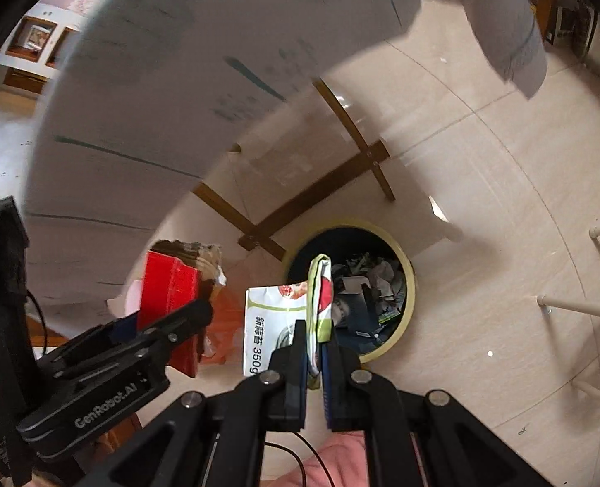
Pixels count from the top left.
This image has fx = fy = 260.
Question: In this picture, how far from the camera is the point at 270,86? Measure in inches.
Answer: Roughly 6.0 inches from the viewpoint.

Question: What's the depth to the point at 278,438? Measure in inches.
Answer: About 26.0 inches.

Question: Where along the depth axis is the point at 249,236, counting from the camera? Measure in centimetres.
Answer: It's about 61.4 centimetres away.

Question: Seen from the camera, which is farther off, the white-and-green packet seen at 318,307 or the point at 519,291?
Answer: The point at 519,291, it's more distant.

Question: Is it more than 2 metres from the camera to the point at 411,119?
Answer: no

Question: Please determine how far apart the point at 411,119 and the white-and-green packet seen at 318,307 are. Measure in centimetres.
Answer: Around 70.1 centimetres.

